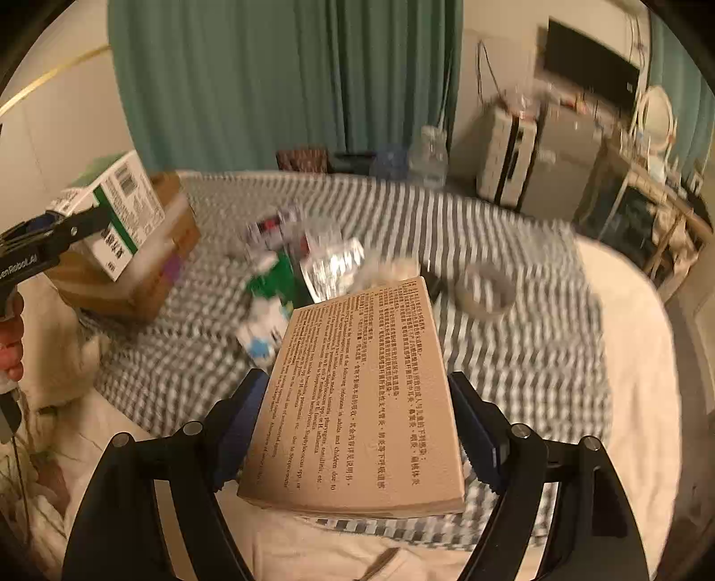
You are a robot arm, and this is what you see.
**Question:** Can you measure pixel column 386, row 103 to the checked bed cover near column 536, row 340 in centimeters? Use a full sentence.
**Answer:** A straight line from pixel column 386, row 103 to the checked bed cover near column 536, row 340 would be 197.8 cm long.

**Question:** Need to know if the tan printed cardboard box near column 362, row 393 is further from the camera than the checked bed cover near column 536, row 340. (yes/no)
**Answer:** no

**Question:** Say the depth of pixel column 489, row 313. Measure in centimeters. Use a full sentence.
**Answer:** Judging by eye, pixel column 489, row 313 is 31.8 cm from the camera.

